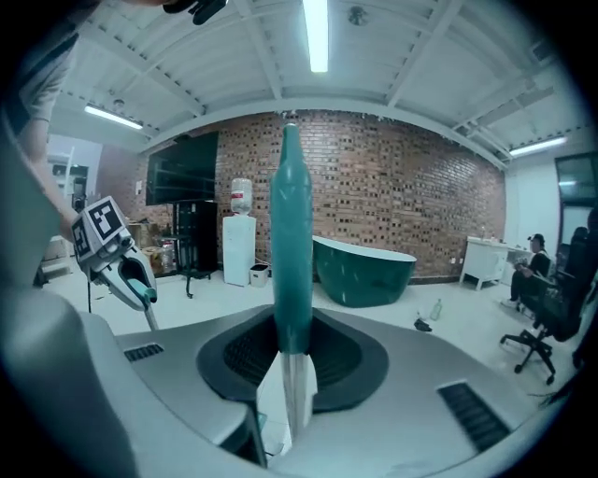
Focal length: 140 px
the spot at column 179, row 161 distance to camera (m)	1.14
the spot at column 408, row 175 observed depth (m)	1.51
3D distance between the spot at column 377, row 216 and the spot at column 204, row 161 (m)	2.04
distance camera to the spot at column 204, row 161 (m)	1.11
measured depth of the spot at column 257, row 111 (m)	1.64
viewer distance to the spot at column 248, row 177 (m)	1.79
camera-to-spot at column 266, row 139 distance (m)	1.69
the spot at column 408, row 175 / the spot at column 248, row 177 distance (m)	2.19
